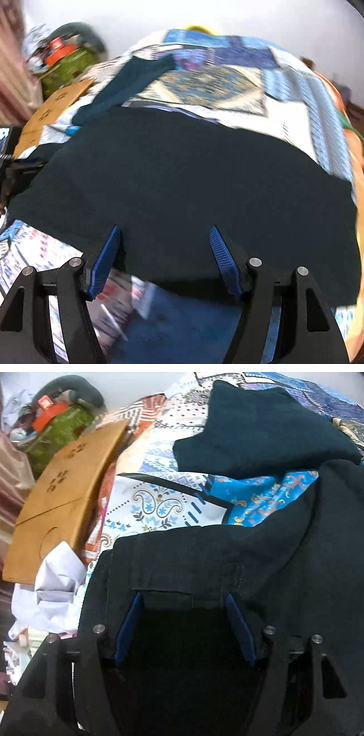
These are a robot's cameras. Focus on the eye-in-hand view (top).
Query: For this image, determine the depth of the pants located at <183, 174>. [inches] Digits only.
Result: 6.4
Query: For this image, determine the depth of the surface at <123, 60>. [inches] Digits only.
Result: 21.7
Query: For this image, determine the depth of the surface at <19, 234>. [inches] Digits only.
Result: 5.0
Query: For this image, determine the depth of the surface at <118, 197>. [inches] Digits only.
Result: 5.9
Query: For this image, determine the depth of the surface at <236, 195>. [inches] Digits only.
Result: 5.7
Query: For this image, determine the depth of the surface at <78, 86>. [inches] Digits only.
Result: 25.5
